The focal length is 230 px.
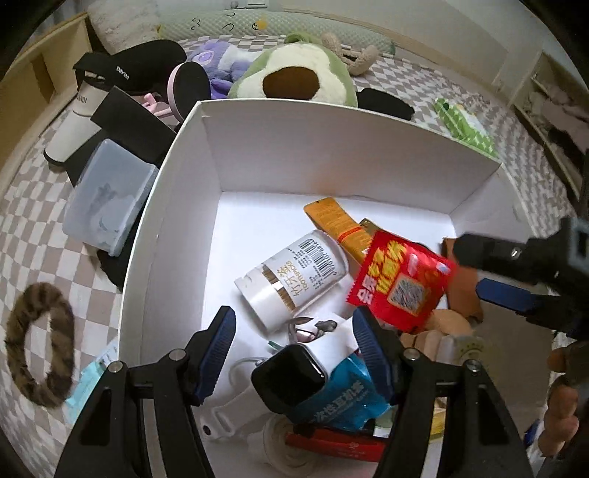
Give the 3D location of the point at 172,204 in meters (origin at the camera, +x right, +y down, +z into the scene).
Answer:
(-0.073, -0.028, 0.121)

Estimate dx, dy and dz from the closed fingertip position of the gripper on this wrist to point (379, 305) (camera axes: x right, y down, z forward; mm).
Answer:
(62, 3, 18)

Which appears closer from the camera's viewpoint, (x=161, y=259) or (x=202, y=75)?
(x=161, y=259)

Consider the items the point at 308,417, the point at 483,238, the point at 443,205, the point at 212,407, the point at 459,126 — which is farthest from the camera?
the point at 459,126

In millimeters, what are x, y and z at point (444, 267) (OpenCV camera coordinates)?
(101, 10, 126)

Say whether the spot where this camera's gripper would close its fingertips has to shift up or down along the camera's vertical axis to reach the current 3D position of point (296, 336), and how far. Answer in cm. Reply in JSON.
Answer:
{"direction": "down", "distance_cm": 2.2}

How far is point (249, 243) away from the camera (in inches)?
8.50

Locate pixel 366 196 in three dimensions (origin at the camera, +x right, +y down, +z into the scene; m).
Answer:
(0.083, -0.062, 0.240)

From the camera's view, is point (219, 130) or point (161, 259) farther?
point (219, 130)

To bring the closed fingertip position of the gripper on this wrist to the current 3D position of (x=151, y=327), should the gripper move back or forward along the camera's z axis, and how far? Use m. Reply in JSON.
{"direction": "back", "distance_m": 0.032}

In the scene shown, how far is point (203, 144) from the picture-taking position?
15.7 centimetres

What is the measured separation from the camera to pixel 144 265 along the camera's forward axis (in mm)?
94

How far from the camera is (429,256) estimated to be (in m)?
0.131

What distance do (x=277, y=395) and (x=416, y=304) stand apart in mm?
110

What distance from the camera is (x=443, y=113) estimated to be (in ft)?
1.208

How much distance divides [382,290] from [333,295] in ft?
0.196

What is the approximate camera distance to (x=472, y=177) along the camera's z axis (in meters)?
0.183

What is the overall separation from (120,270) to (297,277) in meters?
0.175

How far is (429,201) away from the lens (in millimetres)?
236

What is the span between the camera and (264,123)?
6.06 inches

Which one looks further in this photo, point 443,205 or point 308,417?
point 443,205

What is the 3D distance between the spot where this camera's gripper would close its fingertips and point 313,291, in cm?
3.4

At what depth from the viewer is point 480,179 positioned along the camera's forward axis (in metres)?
0.184

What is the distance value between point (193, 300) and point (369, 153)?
196 millimetres

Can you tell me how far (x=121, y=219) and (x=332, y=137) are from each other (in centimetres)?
20.1

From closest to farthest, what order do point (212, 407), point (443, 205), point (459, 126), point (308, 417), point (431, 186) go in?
point (308, 417)
point (212, 407)
point (431, 186)
point (443, 205)
point (459, 126)

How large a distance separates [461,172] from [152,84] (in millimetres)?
483
